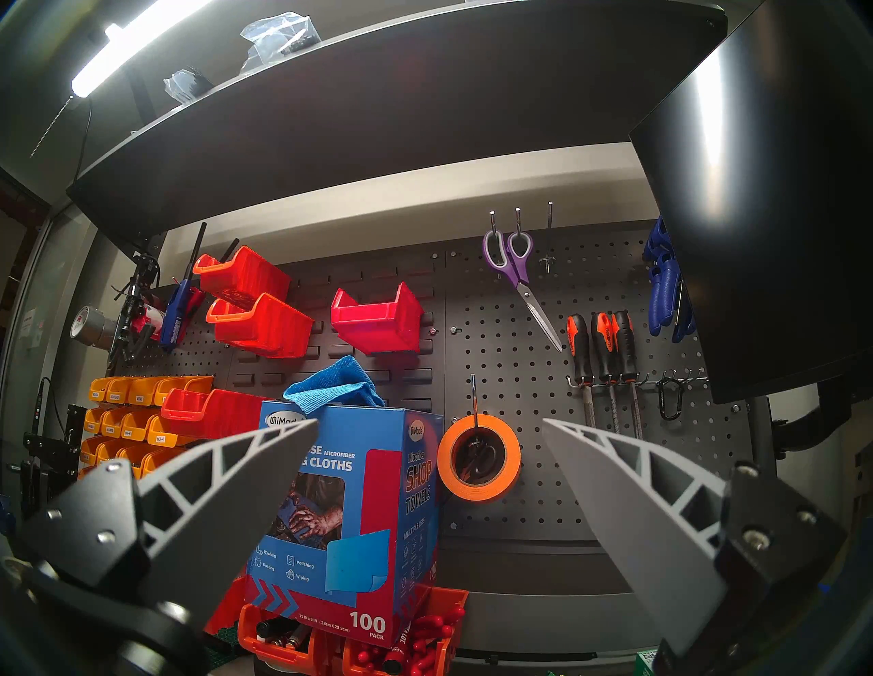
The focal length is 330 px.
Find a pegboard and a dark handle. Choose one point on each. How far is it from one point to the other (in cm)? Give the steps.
Pegboard: pixel (598, 271), depth ~ 53.6 cm
Dark handle: pixel (577, 332), depth ~ 47.8 cm
Gap across the image ~ 12.2 cm
Depth gap = 53.6 - 47.8 = 5.8 cm
Straight-line distance = sqrt(gap across the image**2 + depth gap**2) = sqrt(12.2**2 + 5.8**2) = 13.5 cm
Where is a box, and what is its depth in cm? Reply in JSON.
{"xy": [343, 562], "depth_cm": 30.3}
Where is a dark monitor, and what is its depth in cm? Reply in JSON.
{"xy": [725, 165], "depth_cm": 26.8}
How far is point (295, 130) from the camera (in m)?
0.582
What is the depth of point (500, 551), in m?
0.438
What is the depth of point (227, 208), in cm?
78.8
